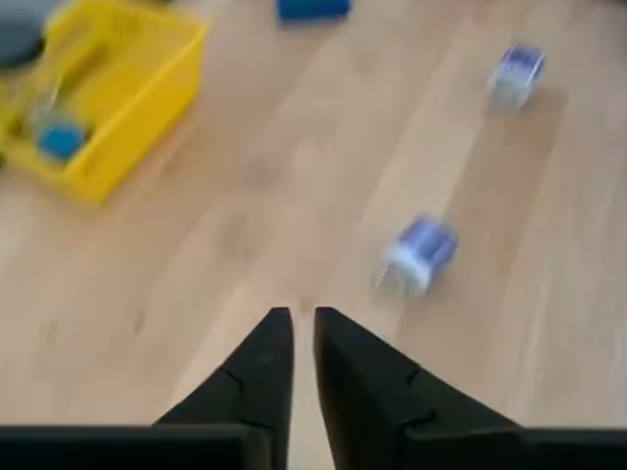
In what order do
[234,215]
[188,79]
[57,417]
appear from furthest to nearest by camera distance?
1. [188,79]
2. [234,215]
3. [57,417]

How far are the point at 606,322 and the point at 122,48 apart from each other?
38.5cm

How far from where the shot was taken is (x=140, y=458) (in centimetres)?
3.4

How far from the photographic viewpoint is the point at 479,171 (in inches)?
13.40

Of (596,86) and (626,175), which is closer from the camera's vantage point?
(626,175)

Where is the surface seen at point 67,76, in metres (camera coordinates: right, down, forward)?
(-0.190, -0.123, 0.350)

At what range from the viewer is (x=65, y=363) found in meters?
0.254

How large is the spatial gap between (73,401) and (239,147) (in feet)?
0.647

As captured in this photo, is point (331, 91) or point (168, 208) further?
point (331, 91)

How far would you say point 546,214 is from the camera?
1.062 feet

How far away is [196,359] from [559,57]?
36.2cm

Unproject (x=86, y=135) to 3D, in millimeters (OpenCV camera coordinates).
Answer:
(-161, -70, 323)

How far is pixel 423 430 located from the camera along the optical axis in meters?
0.058

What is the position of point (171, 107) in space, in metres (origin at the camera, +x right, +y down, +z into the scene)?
(-0.102, -0.091, 0.334)

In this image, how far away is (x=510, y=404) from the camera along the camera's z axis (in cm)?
25.9

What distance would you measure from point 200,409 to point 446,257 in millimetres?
232

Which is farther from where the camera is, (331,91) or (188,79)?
(331,91)

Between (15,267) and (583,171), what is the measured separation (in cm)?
37.7

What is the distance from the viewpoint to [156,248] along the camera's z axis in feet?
0.969

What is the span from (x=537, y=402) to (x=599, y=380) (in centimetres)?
3.7

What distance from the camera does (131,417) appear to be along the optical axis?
0.793 ft

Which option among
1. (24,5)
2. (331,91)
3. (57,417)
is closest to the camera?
(57,417)

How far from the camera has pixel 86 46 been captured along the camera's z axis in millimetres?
357
